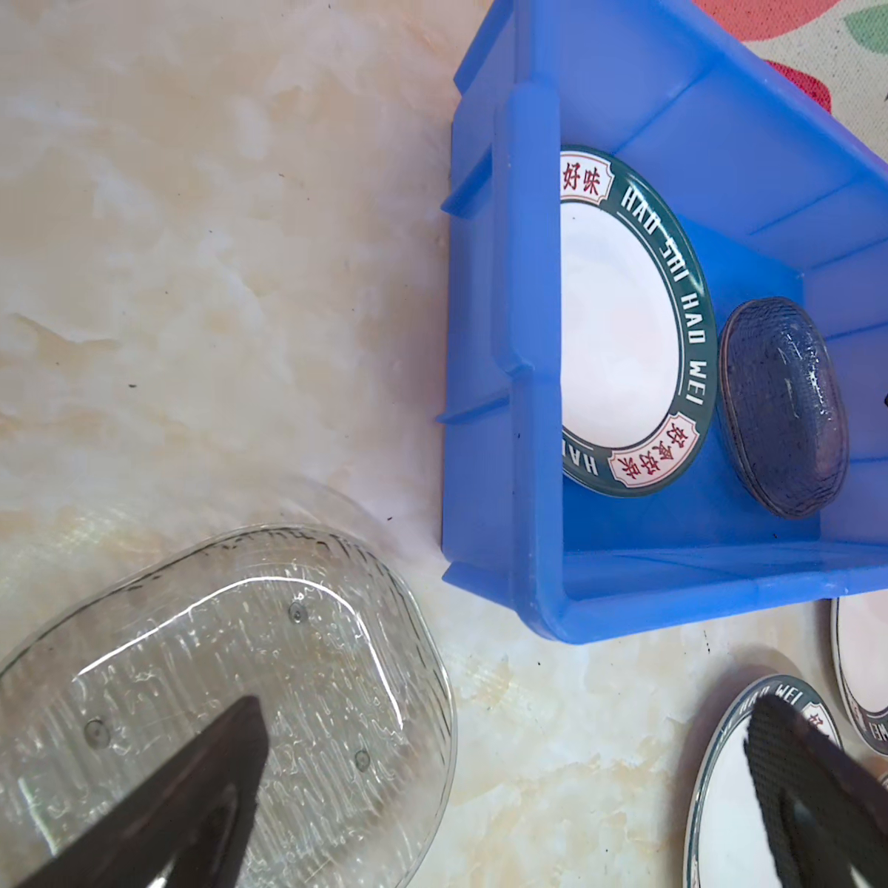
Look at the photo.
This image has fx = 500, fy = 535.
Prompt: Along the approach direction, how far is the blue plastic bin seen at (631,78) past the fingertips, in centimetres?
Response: Roughly 23.9cm ahead of the tips.

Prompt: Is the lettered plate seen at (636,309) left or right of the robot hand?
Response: From what I can see, right.

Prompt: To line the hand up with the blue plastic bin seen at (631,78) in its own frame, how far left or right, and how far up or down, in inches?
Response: You'd move 2.6in to the right and 5.0in up.

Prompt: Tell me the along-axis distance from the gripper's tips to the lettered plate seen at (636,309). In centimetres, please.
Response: The lettered plate seen at (636,309) is 23.8cm ahead.

